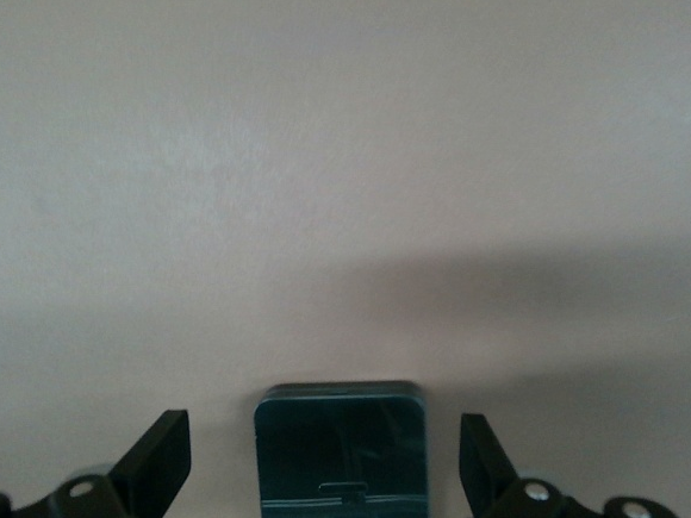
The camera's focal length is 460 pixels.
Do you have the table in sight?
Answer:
yes
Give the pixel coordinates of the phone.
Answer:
(341, 460)
